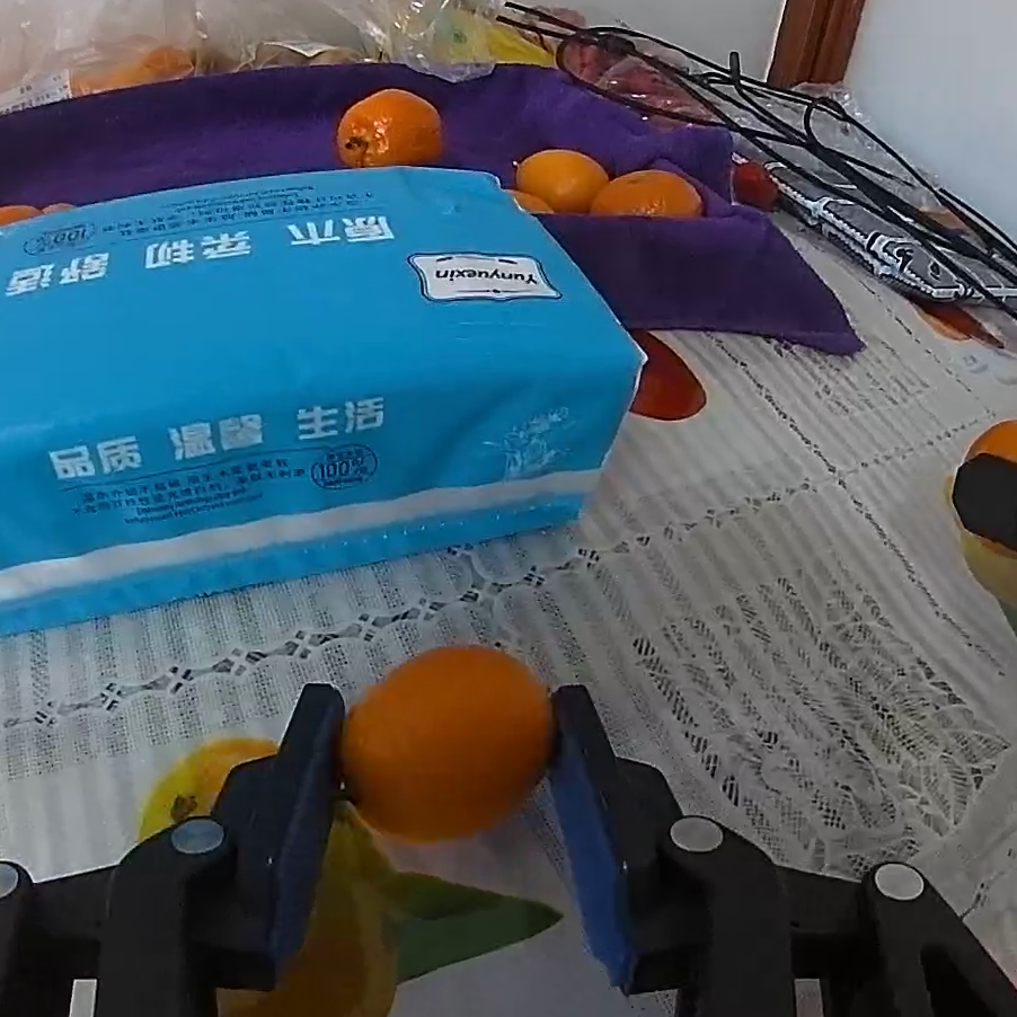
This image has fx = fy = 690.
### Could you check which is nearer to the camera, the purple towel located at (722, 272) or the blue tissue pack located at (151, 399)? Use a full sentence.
In this photo, of the purple towel located at (722, 272) and the blue tissue pack located at (151, 399), the one closer to the camera is the blue tissue pack.

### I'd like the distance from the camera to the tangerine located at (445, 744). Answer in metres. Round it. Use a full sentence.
From the lens, the tangerine located at (445, 744) is about 0.10m away.

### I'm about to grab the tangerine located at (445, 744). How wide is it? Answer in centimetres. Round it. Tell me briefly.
In reality, the tangerine located at (445, 744) is 3cm wide.

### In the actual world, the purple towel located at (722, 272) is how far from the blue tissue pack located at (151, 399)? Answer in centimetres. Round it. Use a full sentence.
The real-world distance between the purple towel located at (722, 272) and the blue tissue pack located at (151, 399) is approximately 19cm.

